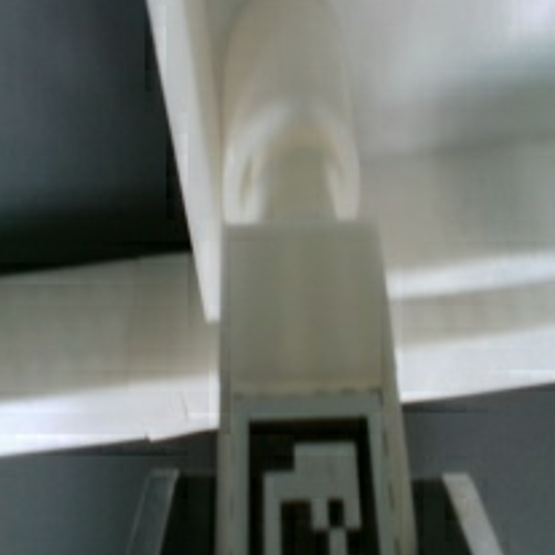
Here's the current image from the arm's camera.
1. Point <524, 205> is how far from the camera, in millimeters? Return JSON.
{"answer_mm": 134}
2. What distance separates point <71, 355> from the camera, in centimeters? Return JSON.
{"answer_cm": 13.9}
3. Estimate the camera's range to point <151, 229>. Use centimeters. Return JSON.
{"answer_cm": 14.6}
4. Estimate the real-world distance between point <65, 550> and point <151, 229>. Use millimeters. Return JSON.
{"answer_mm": 182}
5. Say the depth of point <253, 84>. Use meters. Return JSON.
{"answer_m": 0.092}
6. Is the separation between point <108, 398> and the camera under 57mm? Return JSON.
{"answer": false}
